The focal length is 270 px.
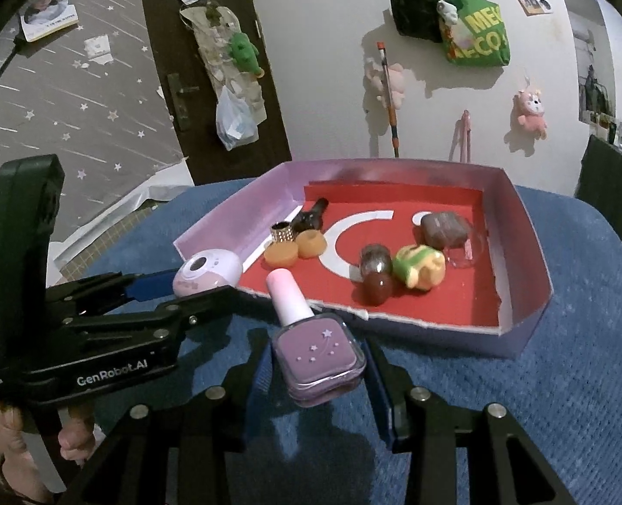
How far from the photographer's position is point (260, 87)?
1.22 meters

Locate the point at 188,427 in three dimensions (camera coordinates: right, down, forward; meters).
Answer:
(-0.034, 0.046, 0.055)

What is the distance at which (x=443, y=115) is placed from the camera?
112.2cm

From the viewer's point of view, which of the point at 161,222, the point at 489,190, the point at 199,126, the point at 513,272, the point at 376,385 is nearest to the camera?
the point at 376,385

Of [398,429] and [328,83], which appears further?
[328,83]

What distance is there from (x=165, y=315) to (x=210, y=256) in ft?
0.21

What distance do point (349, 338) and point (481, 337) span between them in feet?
0.31

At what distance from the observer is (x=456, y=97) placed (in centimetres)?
103.0

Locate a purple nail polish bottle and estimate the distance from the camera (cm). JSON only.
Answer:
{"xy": [316, 353], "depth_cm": 10.4}

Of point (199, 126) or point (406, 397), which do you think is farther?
point (199, 126)

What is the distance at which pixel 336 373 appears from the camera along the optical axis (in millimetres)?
96

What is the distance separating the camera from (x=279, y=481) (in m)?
0.12

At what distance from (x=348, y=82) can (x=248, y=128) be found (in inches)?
24.40

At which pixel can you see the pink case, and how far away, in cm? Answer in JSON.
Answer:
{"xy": [207, 272], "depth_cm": 16.0}

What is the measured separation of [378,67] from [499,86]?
62.4cm

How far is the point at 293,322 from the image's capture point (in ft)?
0.39

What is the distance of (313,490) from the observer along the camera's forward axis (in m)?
0.11

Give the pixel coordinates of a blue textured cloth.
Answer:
(576, 387)

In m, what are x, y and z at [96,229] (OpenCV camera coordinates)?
(-0.644, -0.085, 0.610)

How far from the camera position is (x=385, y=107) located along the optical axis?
1.16 meters
